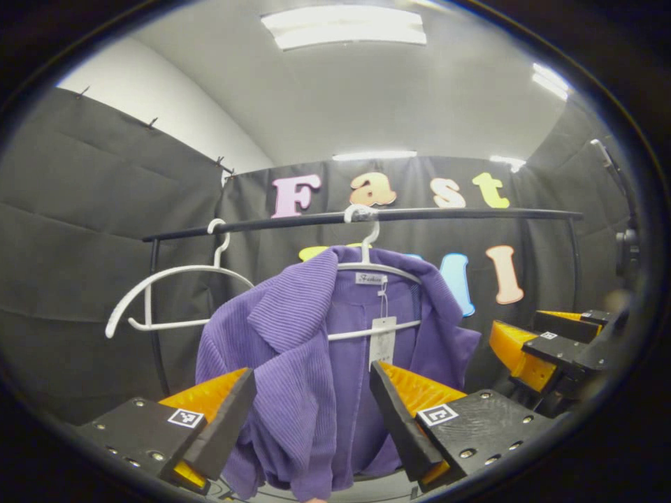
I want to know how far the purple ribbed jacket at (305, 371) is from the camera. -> 0.19 meters
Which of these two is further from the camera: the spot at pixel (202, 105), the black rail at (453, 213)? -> The spot at pixel (202, 105)
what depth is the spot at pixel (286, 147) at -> 2.59 meters
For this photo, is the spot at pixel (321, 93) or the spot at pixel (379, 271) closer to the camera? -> The spot at pixel (379, 271)
